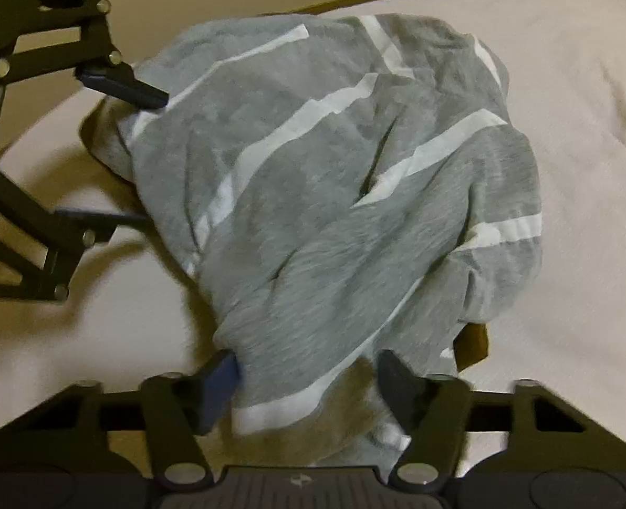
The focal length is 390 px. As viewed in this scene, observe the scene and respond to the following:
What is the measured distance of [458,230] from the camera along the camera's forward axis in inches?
6.73

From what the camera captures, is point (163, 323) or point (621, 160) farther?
point (621, 160)

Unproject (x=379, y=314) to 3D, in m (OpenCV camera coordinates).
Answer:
(0.026, 0.024, 0.153)

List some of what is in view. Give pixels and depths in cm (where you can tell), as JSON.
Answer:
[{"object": "garment", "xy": [348, 187]}, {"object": "bed sheet", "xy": [621, 176], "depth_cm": 30.1}]

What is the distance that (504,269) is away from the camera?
175mm

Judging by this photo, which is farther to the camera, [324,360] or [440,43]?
[440,43]

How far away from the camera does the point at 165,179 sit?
0.596 ft

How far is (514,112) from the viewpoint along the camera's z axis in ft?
1.05

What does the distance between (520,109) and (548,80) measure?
0.289 feet

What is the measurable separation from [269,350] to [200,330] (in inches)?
2.42

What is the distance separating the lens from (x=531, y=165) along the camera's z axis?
0.19 metres

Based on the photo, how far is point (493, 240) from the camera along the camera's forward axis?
0.17 meters

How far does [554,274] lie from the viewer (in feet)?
0.85

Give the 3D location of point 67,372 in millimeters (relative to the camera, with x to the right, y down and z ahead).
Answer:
(-134, 63, 177)

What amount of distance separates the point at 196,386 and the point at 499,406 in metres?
0.08

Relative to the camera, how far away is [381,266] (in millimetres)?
156

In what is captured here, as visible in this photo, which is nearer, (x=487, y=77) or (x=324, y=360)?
(x=324, y=360)

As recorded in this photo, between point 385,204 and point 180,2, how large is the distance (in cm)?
124.2
